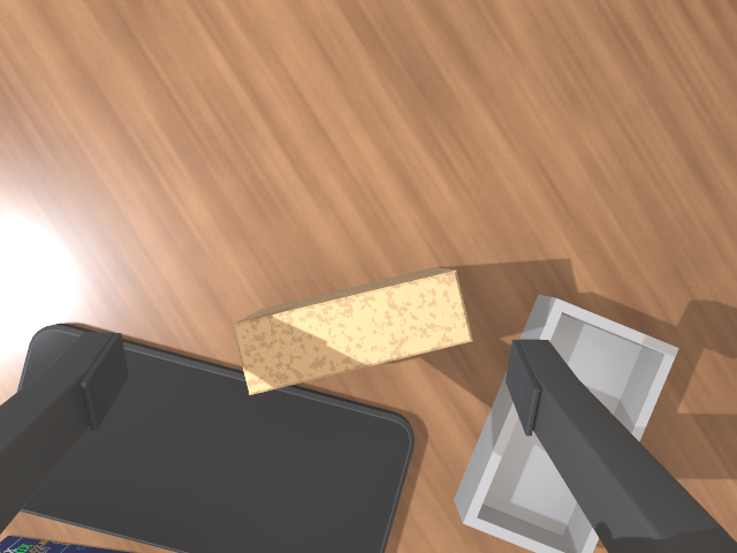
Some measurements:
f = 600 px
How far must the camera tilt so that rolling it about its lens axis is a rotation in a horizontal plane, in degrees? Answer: Approximately 2 degrees.
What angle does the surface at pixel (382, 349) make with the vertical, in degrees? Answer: Approximately 90 degrees.
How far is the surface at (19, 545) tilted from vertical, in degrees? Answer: Approximately 0 degrees.
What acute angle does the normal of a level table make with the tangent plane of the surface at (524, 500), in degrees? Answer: Approximately 90 degrees.
